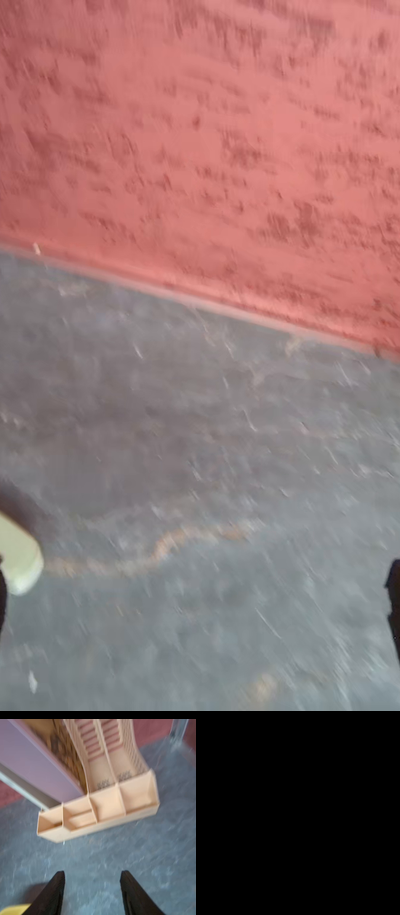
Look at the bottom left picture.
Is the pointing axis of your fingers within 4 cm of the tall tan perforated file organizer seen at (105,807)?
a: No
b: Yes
a
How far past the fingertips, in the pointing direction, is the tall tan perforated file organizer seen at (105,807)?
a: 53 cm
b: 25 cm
b
